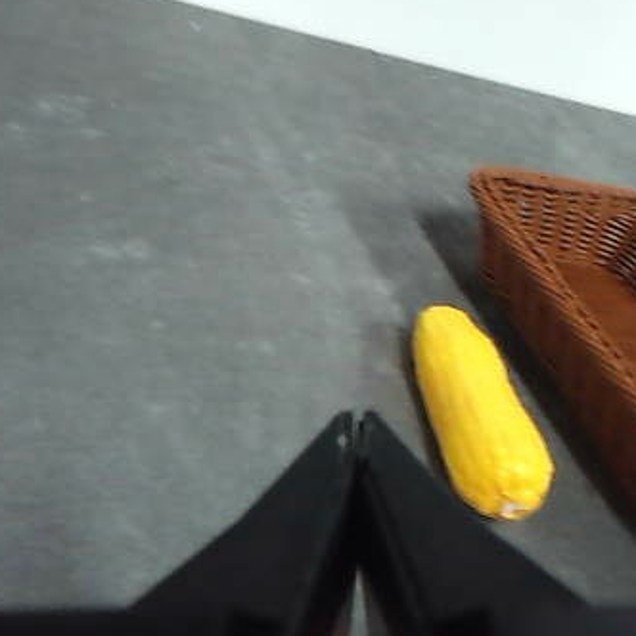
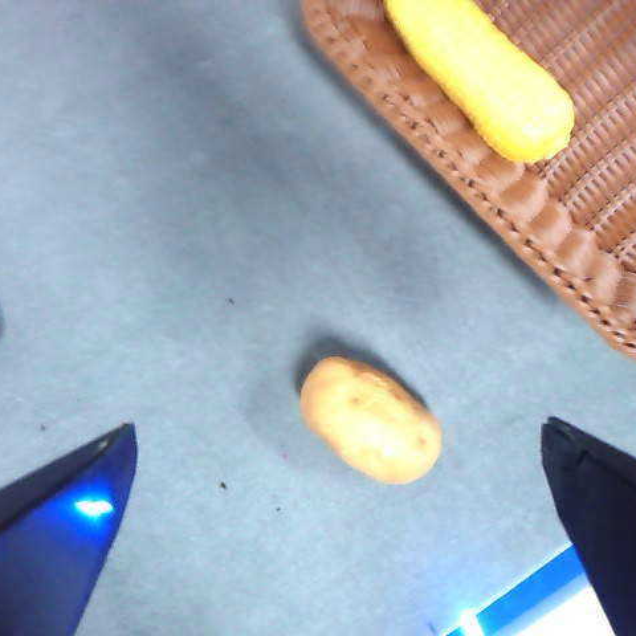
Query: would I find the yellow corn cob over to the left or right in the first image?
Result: right
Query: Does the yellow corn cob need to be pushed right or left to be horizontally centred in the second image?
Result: left
